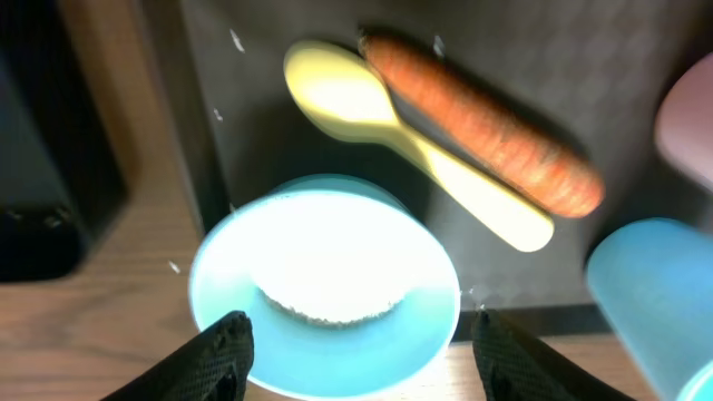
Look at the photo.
If an object at the centre and the black tray near (583, 60) were listed from right to left, would the black tray near (583, 60) be listed before or after the centre object?
before
If the wrist turned the camera away from the black tray near (583, 60), would it be turning left or right?
left
